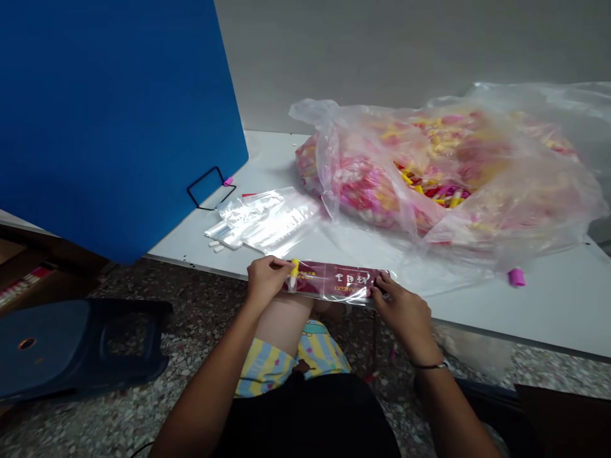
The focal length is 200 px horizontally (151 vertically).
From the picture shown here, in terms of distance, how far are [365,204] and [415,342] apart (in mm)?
339

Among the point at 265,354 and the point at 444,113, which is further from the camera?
the point at 444,113

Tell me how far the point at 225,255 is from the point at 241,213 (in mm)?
141

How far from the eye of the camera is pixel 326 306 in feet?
2.025

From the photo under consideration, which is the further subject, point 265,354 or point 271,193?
point 271,193

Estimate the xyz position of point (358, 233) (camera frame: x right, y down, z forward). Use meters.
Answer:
(0.125, 0.014, 0.496)

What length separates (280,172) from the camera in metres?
0.713

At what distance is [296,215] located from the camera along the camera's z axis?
51.6 centimetres

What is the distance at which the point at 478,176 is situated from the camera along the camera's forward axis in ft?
1.661

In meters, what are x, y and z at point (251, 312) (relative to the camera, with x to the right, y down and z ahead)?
(-0.078, 0.158, 0.279)

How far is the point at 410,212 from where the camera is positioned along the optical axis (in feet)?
1.444

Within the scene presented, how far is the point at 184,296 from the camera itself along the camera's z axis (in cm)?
94.5

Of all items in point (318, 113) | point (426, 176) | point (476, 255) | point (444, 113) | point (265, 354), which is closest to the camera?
point (265, 354)

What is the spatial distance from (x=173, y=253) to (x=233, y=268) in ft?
0.479

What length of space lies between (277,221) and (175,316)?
879 mm

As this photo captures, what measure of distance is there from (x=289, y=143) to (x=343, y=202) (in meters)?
0.564

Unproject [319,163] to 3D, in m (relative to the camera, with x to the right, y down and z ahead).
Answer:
(0.033, -0.212, 0.490)

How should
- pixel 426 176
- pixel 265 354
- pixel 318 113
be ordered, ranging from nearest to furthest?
1. pixel 265 354
2. pixel 318 113
3. pixel 426 176

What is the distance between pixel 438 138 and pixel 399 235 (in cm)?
39.0

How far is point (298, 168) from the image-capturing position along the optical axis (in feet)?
2.052

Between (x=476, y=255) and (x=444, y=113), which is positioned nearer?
(x=476, y=255)

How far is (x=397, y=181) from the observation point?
457 mm

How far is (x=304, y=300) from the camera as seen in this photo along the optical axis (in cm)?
42.8
